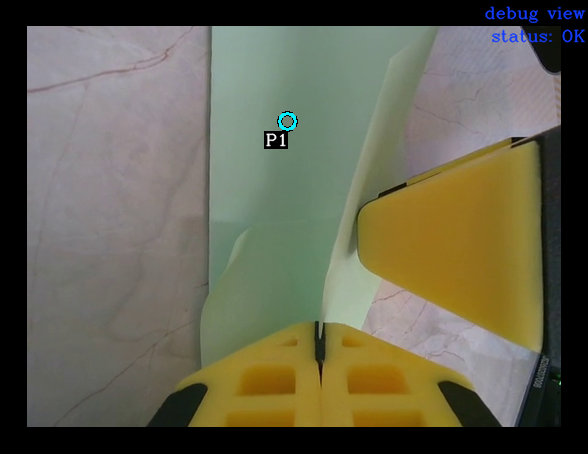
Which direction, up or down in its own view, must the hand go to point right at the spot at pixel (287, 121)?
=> up
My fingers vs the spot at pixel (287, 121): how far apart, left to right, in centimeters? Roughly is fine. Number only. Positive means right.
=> -1
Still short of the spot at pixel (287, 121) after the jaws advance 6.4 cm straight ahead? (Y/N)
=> N
